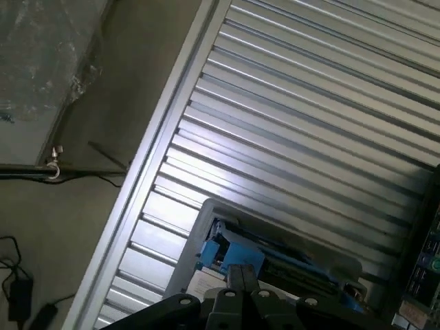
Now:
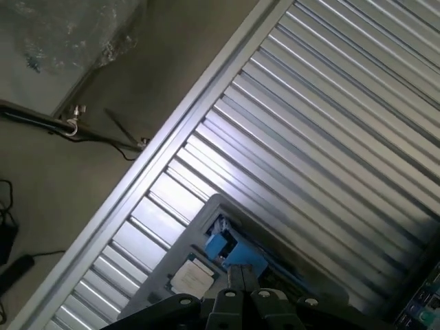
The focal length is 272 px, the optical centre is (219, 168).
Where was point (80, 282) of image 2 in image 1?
[98, 319]
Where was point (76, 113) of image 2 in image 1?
[54, 154]
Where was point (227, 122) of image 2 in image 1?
[201, 126]
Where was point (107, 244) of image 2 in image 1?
[115, 275]
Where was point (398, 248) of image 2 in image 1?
[397, 206]
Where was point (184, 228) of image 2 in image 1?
[185, 240]
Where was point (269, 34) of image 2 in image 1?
[220, 30]
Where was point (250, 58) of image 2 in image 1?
[207, 58]
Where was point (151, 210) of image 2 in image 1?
[149, 231]
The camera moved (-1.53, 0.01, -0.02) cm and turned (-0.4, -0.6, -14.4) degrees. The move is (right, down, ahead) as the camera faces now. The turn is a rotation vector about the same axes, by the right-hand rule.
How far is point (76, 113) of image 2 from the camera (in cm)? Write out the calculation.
Match in image 1: (54, 154)
Lens distortion: small
Without the rotation = (54, 154) rotated by (0.4, 0.6, 14.4) degrees = (67, 112)
Shift in x = 67 - 76 = -9 px, too small to triangulate
Depth by eye ≈ 43.9 cm
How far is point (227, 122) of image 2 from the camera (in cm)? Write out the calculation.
Match in image 1: (201, 126)
Lens distortion: small
Without the rotation = (201, 126) rotated by (0.4, 0.6, 14.4) degrees = (215, 121)
Shift in x = 215 - 227 = -12 px
Pixels from centre = 215 - 219 = -4 px
Depth = (focal length * move right - pixels from centre * move ahead) / shift = (272 * (-1.53) - (-4) * (-0.02)) / (-12) = (-416.16 - 0.08) / (-12) = -416.24 / (-12) = 34.7 cm
